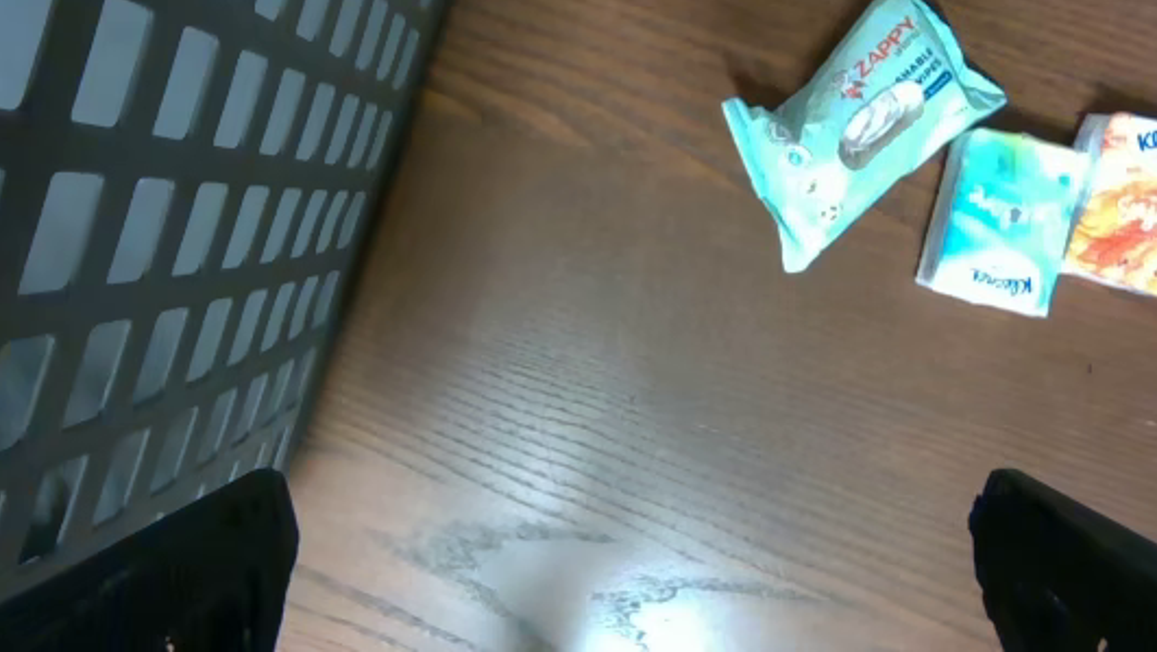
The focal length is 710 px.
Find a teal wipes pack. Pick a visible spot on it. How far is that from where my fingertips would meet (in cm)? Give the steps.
Where the fingertips would meet: pixel (620, 512), depth ≈ 9.5 cm
Teal wipes pack: pixel (894, 97), depth ≈ 29.6 cm
Forward = object depth - fingertip depth = 29.6 - 9.5 = 20.1 cm
Right of the fingertips ≈ 11.3 cm
Down from the fingertips ≈ -10.3 cm
Total distance = √(forward² + right² + down²) = √(20.1² + 11.3² + (-10.3)²) = 25.3 cm
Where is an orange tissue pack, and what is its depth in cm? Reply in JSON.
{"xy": [1155, 179], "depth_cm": 29.6}
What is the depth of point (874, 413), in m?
0.34
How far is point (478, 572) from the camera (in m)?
0.36
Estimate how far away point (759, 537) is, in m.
0.34
